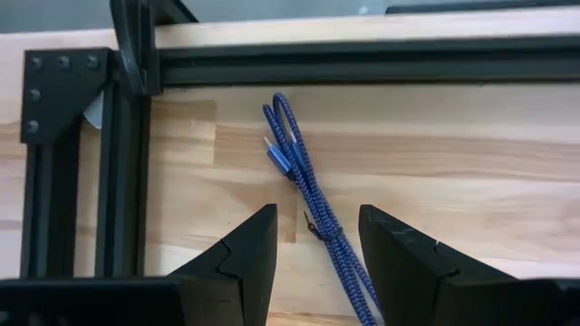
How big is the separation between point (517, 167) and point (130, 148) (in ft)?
0.75

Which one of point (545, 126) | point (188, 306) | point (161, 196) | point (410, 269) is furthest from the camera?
point (161, 196)

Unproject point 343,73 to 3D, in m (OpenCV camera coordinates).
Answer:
(0.030, -0.054, 0.172)

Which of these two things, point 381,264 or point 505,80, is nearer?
point 381,264

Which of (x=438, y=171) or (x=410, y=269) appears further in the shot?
(x=438, y=171)

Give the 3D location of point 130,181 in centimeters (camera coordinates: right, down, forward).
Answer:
(-10.3, 1.0, 18.6)

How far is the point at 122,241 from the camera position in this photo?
182 millimetres

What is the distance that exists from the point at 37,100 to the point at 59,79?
20mm

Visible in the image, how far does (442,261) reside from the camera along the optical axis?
0.06m

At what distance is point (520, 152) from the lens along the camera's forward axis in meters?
0.16

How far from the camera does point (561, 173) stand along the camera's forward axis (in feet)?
0.51

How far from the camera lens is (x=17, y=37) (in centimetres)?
22.0

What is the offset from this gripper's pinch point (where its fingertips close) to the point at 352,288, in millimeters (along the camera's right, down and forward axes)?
(24, 52, 60)

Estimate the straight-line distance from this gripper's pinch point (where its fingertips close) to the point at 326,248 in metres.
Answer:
0.07

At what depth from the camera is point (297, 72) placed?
0.581ft

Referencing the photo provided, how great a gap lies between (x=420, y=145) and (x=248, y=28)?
0.13 m

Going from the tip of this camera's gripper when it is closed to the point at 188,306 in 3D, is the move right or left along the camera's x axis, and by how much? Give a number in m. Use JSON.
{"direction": "left", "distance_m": 0.023}

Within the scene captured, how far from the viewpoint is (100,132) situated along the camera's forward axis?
0.20 m

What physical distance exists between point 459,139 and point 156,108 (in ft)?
0.63

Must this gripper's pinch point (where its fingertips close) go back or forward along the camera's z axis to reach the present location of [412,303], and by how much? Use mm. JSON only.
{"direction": "back", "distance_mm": 42}

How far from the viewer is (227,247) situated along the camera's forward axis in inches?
2.78

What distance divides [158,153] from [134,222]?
4.7 centimetres

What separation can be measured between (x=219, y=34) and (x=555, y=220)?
0.23 metres

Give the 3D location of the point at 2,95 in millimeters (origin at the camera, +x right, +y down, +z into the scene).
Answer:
(-216, -52, 216)

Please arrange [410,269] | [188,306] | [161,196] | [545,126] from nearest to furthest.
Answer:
[188,306]
[410,269]
[545,126]
[161,196]

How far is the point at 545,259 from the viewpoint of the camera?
15.5cm
